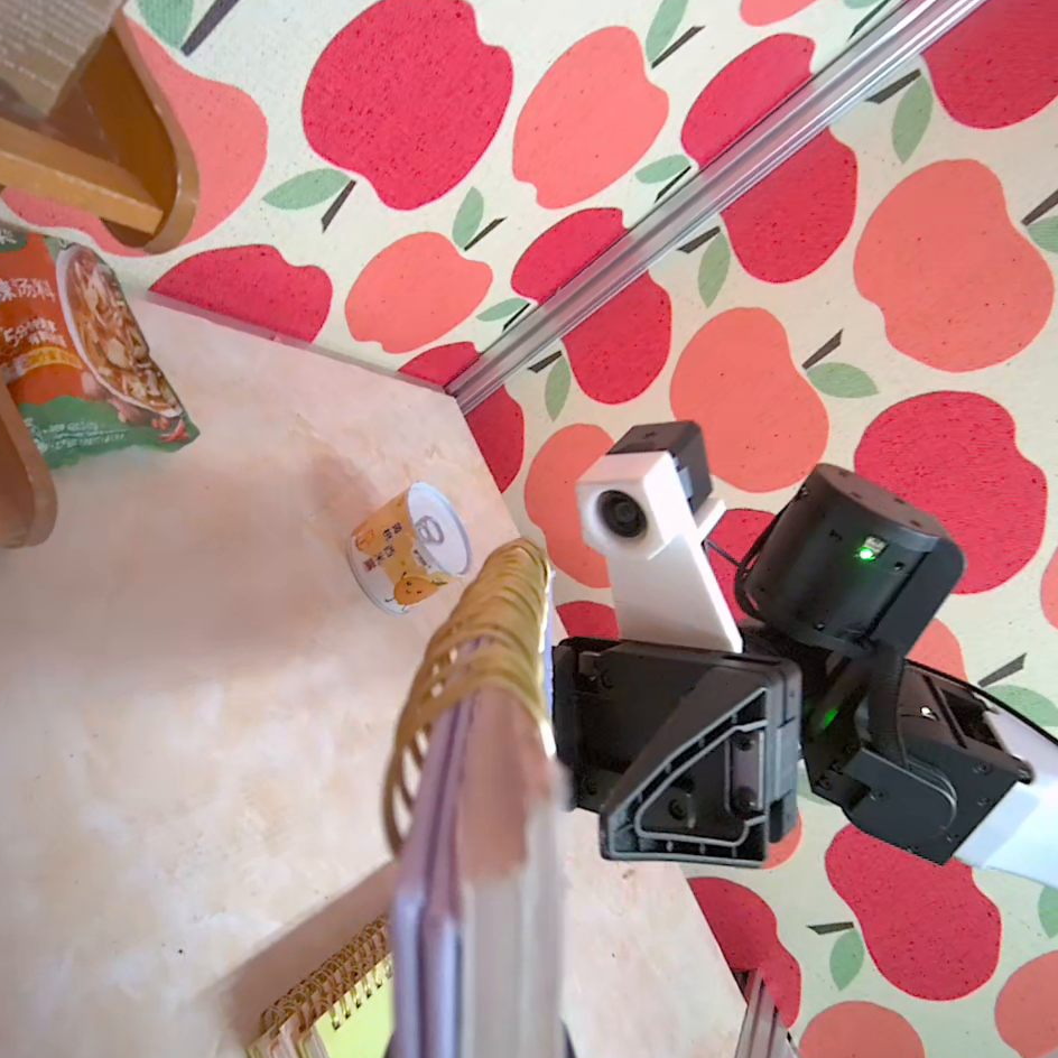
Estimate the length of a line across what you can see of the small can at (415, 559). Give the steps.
Physical span: about 6.8 cm
Edge pixels: (381, 506), (435, 590)
Span in the image = sqrt((435 - 381)^2 + (590 - 506)^2) = 100 px
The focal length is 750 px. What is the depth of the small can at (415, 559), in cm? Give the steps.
Distance from the camera = focal length * physical span / span in the image = 750 * 6.8 / 100 = 51.0 cm
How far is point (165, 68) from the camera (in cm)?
41.5
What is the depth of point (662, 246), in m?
0.811
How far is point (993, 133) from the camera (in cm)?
67.9
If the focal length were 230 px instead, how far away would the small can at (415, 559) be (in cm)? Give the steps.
Distance from the camera = focal length * physical span / span in the image = 230 * 6.8 / 100 = 15.6 cm
